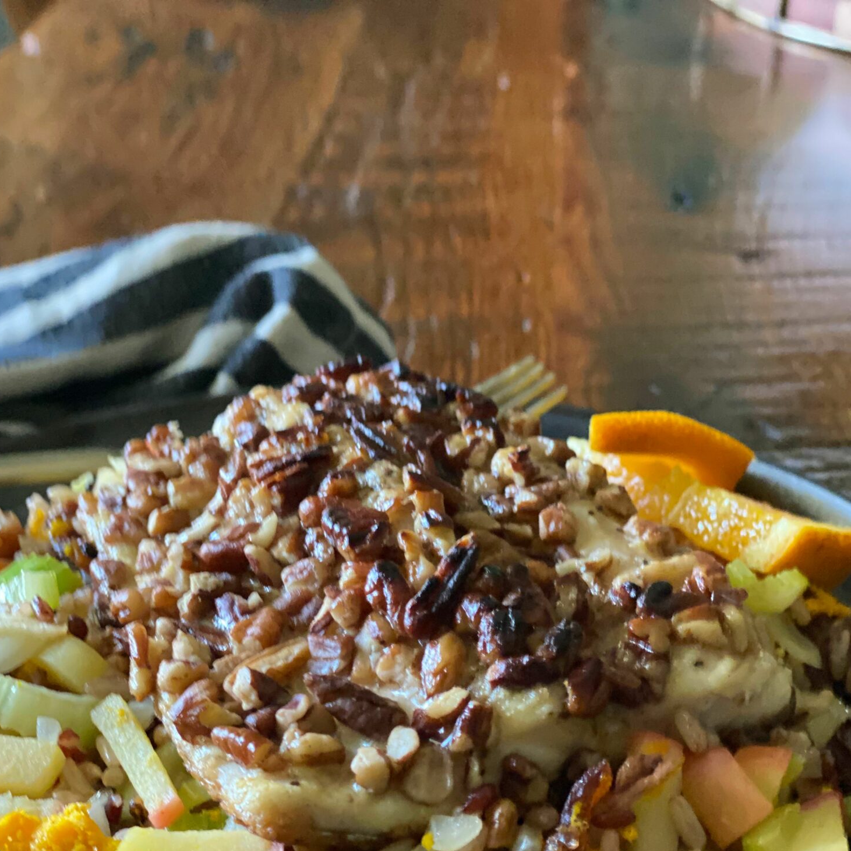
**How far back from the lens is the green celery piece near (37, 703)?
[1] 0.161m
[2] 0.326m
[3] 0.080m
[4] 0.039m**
2

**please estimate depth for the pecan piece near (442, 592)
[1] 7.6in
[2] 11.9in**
2

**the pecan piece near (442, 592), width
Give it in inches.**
0.3in

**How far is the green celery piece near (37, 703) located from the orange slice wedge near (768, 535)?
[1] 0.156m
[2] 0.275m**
1

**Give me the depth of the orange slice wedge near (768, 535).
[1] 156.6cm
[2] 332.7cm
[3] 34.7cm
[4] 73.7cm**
3

